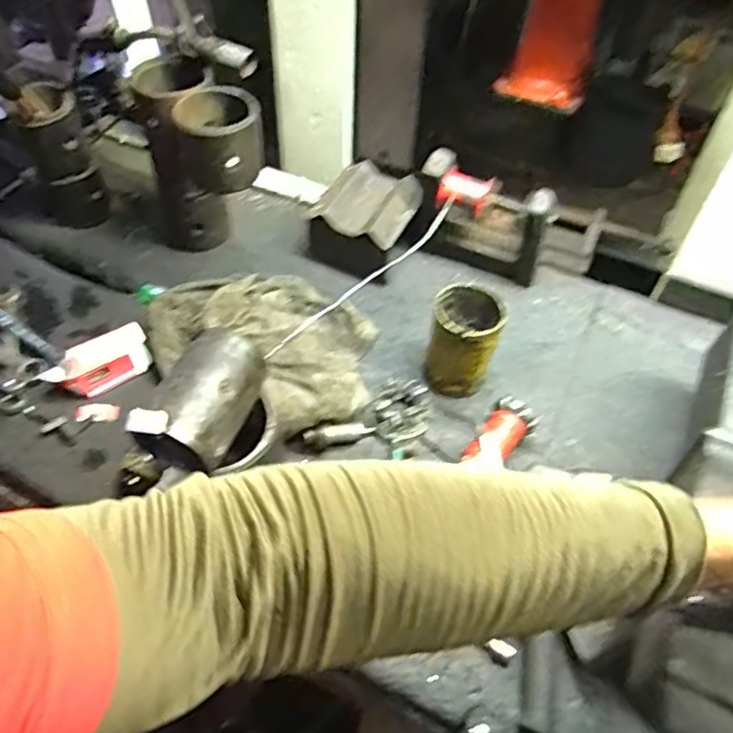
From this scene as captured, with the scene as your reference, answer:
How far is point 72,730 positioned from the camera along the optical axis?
0.606ft

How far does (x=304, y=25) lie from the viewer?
93.7 centimetres

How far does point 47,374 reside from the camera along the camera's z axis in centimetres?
73.3

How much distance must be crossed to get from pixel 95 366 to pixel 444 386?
400 mm

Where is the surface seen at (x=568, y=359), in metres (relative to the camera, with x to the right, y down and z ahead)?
(0.254, -0.009, 0.803)

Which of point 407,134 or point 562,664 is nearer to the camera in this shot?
point 562,664

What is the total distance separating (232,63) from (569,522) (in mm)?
655

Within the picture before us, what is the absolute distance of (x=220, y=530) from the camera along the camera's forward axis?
232mm

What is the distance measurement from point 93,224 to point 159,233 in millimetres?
118

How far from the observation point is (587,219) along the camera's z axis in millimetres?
1115

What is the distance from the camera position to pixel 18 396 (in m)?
0.740

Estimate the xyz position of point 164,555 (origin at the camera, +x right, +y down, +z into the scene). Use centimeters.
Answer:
(-6.9, 6.4, 21.8)

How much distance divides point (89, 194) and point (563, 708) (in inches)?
33.14

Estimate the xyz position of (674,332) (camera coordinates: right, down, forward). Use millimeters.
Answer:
(411, -45, 853)

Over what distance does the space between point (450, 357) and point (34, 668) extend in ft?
1.831

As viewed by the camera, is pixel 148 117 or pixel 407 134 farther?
pixel 407 134

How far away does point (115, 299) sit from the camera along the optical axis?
33.54 inches

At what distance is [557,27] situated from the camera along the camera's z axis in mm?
913

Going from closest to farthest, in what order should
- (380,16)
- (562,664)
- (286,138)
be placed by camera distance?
(562,664) → (286,138) → (380,16)

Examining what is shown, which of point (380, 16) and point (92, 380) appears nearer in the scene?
point (92, 380)

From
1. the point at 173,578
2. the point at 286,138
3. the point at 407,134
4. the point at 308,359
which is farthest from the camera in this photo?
the point at 407,134

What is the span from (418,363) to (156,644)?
0.589 meters

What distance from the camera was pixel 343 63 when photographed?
3.232 feet
